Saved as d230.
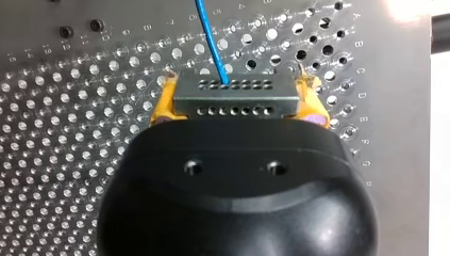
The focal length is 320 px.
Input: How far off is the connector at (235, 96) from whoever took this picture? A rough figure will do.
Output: About 12cm.
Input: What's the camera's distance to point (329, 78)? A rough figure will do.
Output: About 26cm.
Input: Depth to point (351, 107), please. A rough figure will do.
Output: About 26cm.
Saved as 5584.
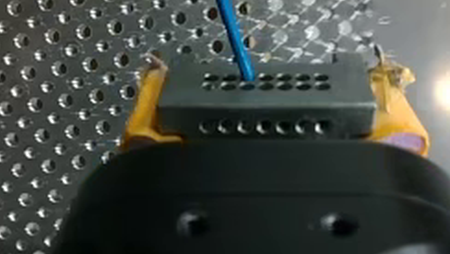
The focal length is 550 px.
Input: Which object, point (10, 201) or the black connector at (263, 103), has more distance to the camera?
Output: Point (10, 201).
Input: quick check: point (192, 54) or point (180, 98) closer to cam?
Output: Point (180, 98).
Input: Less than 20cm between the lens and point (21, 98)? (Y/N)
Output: N.
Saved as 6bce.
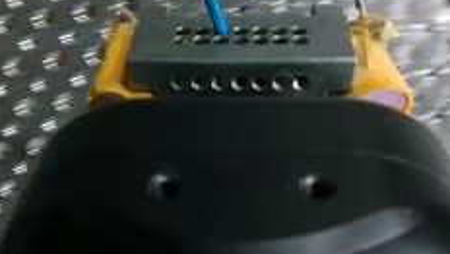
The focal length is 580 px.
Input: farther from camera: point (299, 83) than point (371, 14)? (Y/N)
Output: N.
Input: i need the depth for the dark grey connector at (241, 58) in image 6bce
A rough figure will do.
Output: About 12cm.
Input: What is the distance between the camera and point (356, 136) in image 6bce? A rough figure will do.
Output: About 9cm.
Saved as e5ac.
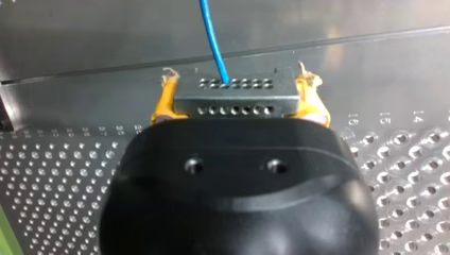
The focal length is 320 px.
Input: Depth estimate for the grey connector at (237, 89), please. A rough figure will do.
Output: About 12cm.
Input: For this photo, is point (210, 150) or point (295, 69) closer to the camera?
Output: Point (210, 150).
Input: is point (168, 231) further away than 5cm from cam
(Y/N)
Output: Y.
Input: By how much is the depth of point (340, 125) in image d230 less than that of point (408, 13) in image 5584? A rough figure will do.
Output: 6cm.
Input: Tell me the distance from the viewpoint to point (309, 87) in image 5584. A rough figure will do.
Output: About 12cm.
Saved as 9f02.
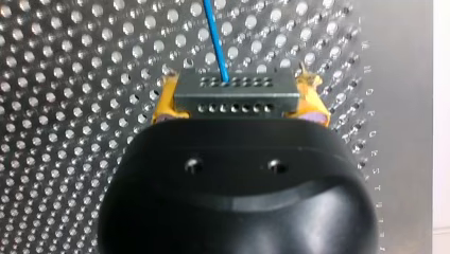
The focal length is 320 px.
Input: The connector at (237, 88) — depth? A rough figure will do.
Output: About 12cm.
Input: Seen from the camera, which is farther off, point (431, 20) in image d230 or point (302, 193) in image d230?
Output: Point (431, 20) in image d230.
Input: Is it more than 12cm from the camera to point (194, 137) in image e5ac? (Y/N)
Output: N.
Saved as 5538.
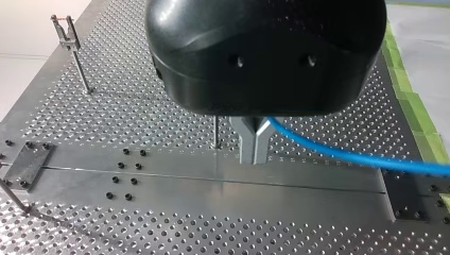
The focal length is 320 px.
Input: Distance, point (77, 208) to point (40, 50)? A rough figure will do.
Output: About 170cm.
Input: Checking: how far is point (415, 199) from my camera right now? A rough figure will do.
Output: About 52cm.
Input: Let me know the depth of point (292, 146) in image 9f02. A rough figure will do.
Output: About 8cm.
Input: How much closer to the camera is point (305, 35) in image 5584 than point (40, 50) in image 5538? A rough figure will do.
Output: 151cm.
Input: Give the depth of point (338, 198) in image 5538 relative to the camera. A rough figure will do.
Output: About 52cm.
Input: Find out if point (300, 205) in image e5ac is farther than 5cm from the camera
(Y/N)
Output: Y.
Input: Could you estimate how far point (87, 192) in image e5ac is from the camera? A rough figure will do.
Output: About 34cm.
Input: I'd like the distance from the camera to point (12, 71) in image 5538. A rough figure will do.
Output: About 181cm.
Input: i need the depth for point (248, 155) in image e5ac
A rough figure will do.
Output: About 8cm.
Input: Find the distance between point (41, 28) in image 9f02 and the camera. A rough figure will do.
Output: About 28cm.
